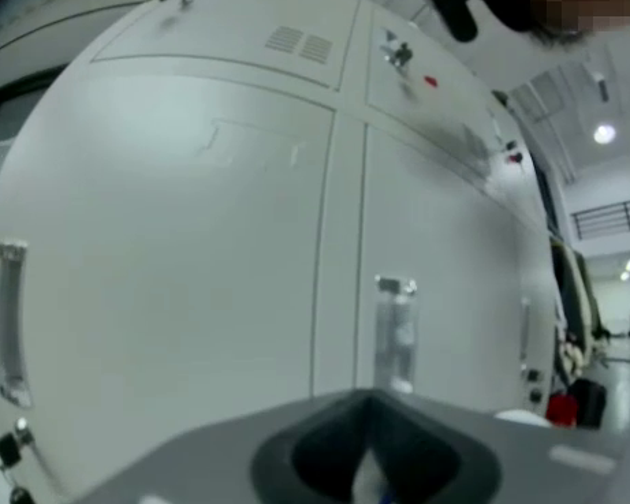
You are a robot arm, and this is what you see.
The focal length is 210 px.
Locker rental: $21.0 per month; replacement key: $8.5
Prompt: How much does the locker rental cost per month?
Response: $21.0

Prompt: Under 0.2 m from the camera, the spot at 234,170? True or false?
Response: True.

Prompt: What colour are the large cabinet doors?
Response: Pale grey or off-white

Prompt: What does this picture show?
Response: It shows a close, wide-angle view of pale metal lockers or cabinets, with part of a dark grey device at the bottom edge.

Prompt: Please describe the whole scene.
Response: A bank of light-coloured cabinets with slotted vents, locks and keys fills most of the curved, wide-angle view. On the right, the room opens up to a white ceiling with a bright round light, and some clothes seem to be hanging beyond the cabinets. Part of a grey device with a dark opening sticks up at the bottom.

